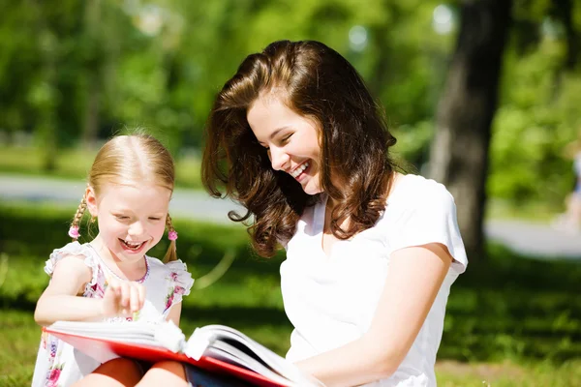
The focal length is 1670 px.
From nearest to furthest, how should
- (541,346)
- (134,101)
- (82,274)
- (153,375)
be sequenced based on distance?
(153,375)
(82,274)
(541,346)
(134,101)

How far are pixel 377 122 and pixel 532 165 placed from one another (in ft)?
103

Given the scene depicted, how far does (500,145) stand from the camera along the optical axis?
35106 millimetres

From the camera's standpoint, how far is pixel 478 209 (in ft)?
52.3

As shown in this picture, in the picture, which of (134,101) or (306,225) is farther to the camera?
(134,101)

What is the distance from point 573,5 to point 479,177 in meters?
2.01

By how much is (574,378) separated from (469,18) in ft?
27.4

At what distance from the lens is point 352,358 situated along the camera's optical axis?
3956 millimetres

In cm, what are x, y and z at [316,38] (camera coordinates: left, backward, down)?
(-57, -3697, -344)

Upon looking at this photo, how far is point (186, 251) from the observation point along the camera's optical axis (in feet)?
47.7

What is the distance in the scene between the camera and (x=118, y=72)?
50.7 m

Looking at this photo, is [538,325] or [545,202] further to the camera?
[545,202]

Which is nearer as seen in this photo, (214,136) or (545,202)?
(214,136)

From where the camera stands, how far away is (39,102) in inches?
1523

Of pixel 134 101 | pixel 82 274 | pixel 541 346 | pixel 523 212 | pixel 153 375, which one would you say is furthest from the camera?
pixel 134 101

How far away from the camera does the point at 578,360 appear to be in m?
8.68

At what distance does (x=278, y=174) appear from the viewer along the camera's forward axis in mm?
5117

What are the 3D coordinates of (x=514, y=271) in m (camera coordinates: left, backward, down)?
(-2.09, -15.61, 0.73)

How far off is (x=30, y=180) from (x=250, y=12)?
7.55 meters

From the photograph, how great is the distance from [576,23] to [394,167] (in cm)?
1249

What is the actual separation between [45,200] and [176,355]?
20.8 metres

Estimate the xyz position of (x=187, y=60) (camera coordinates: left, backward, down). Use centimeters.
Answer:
(281, -4556, -363)

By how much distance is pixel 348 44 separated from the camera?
38766 millimetres
